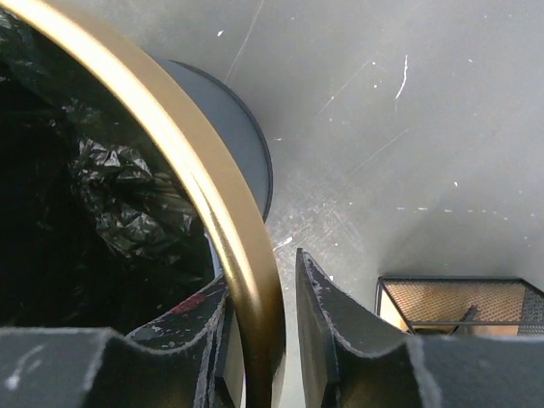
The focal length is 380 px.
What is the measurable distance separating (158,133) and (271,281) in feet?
0.154

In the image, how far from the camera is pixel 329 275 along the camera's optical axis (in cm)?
41.2

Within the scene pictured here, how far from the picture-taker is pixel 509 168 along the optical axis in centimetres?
37.9

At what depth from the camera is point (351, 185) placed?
0.388m

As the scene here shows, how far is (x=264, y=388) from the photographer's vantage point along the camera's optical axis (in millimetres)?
101

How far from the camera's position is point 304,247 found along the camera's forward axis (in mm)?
405

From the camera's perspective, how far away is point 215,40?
1.183ft

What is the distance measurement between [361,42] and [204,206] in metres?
0.324

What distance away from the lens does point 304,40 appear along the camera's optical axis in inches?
14.11

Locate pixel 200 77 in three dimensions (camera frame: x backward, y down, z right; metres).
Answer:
(-0.364, -0.121, -0.069)

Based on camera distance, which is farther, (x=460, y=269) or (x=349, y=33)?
(x=460, y=269)

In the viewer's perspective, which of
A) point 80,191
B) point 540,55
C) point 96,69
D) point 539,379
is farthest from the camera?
point 540,55

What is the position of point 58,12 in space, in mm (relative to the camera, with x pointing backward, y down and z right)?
(-92, -46, -52)

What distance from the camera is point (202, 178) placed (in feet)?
0.294

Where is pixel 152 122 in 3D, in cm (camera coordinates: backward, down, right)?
(-8.9, -1.9, -2.8)

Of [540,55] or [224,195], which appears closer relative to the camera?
[224,195]

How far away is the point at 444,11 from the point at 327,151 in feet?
0.556

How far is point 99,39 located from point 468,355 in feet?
0.324

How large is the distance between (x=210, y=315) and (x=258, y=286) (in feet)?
0.051

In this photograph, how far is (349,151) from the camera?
381mm

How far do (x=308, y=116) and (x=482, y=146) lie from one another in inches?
7.08

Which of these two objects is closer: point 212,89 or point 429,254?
point 212,89

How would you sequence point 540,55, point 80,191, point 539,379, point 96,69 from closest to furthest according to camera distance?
point 539,379 < point 96,69 < point 80,191 < point 540,55
